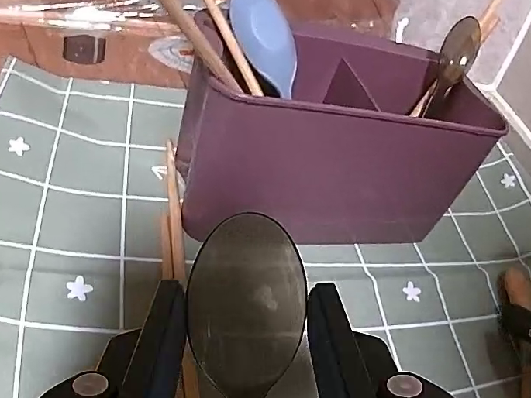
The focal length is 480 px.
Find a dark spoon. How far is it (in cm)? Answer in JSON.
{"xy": [249, 280], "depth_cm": 11.9}
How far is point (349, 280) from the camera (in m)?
0.278
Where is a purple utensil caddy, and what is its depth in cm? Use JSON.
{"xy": [335, 161], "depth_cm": 24.7}
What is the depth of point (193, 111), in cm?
25.8
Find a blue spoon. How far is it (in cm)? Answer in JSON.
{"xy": [257, 22], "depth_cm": 25.8}
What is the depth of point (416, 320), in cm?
26.9
